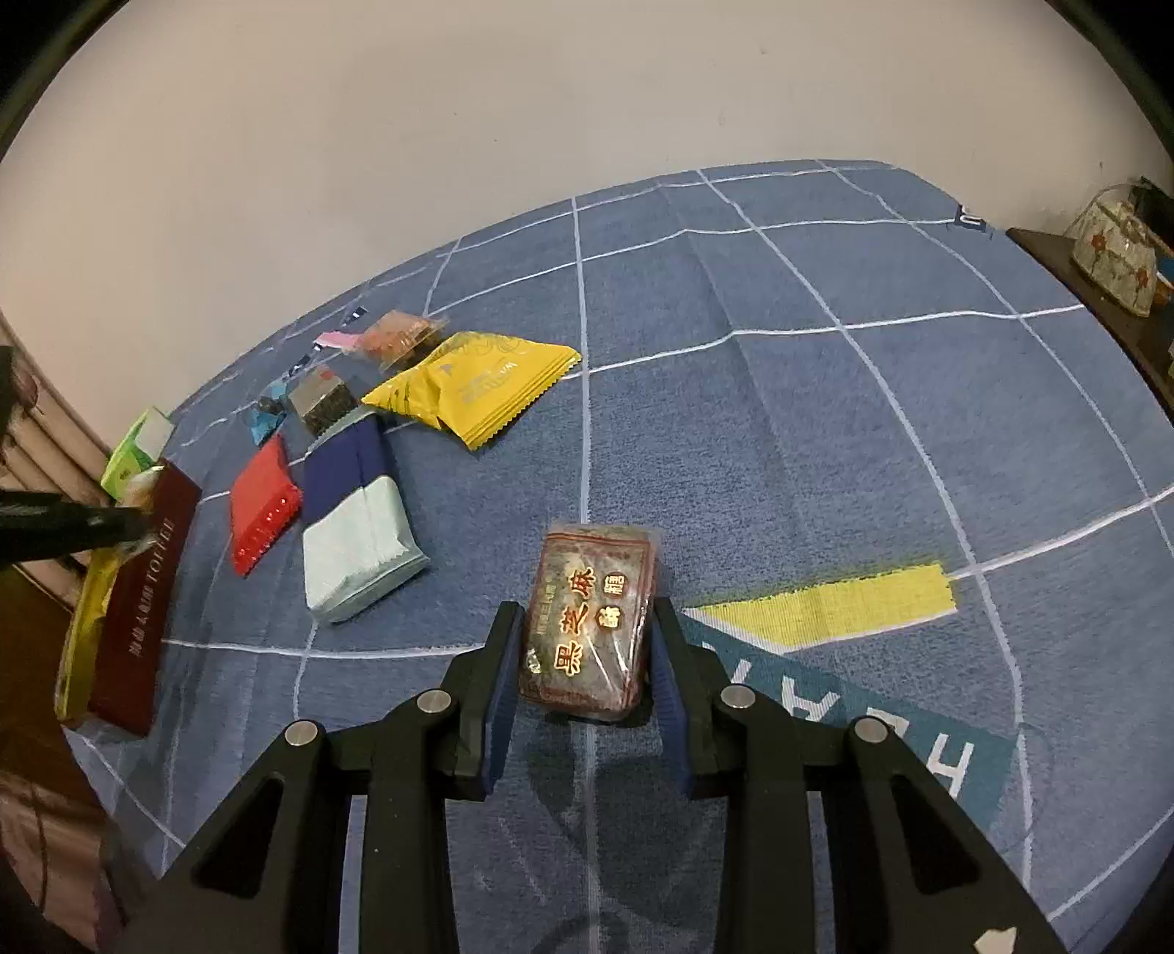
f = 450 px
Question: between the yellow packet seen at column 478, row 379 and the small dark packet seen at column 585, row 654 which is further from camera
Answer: The yellow packet

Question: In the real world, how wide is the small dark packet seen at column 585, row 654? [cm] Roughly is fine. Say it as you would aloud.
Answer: Three centimetres

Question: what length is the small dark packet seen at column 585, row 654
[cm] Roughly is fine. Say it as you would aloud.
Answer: Five centimetres

